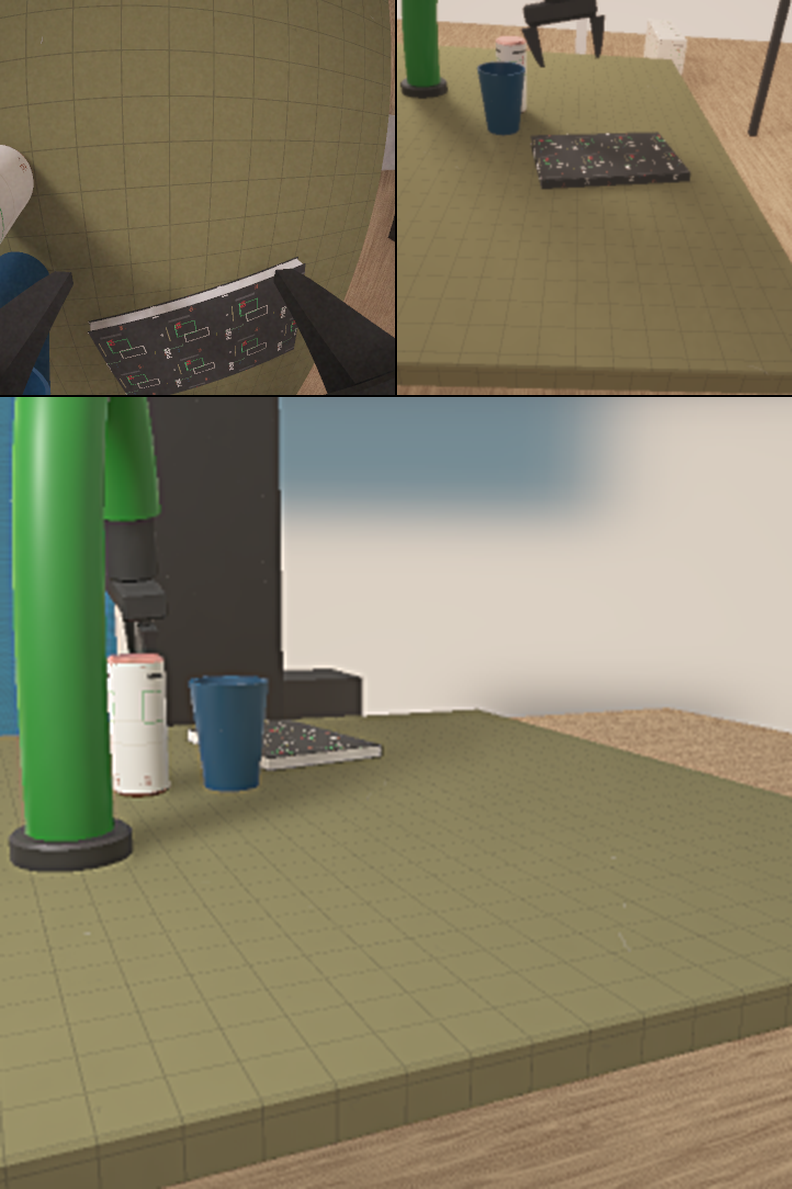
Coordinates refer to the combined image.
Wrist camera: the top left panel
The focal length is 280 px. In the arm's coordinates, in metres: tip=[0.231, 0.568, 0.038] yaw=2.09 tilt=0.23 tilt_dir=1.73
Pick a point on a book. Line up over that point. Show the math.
Book: at (198, 334)
Where the gripper would land: (142, 197)
Gap right in the image: about 0.046 m
Gap up in the image: about -0.147 m
Image right, in the arm's axes = (cos(yaw), sin(yaw)) = (cos(2.09), sin(2.09)) = (-0.496, 0.868)
Image up, in the arm's axes = (-sin(yaw), cos(yaw)) = (-0.868, -0.496)
Move = gap right * image right + gap up * image up = 0.046 * (-0.496, 0.868) + (-0.147) * (-0.868, -0.496) = (0.105, 0.113) m
New position = tip + move = (0.231, 0.568) + (0.105, 0.113) = (0.336, 0.681) m
Length of the move = sqrt(0.105^2 + 0.113^2) = 0.154 m
Lined up before the move (within 0.02 m)? 0.154 >= 0.02, so no
